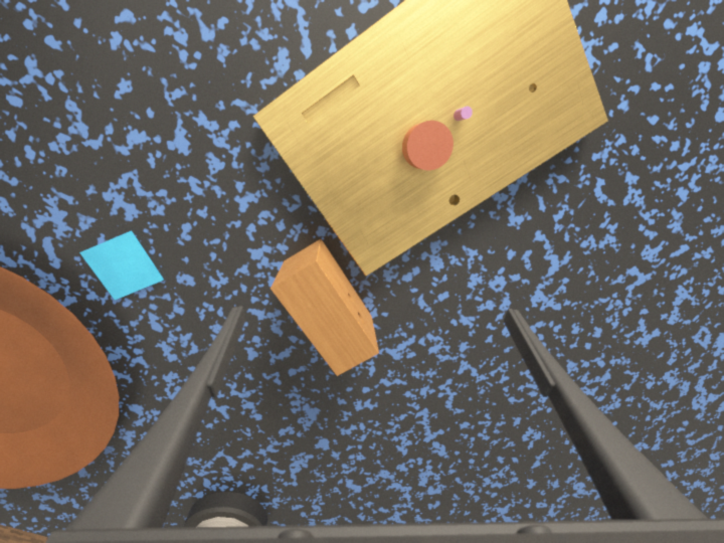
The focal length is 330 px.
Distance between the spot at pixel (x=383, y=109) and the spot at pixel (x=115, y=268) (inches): 9.9 inches
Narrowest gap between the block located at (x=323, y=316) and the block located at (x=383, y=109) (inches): 0.6 inches
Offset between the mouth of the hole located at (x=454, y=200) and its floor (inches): 0.5 inches
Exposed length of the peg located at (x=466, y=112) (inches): 0.6 inches
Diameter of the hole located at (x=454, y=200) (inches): 0.3 inches
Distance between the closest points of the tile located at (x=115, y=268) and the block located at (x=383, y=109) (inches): 5.4 inches
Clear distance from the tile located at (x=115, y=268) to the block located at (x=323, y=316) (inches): 4.1 inches
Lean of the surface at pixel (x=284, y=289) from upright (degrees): 89 degrees
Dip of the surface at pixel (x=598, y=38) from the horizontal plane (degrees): 0 degrees
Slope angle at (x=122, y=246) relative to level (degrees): 0 degrees
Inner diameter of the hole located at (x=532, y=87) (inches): 0.2 inches
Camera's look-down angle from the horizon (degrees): 70 degrees
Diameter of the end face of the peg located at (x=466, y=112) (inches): 0.3 inches
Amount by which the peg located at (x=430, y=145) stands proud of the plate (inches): 0.8 inches
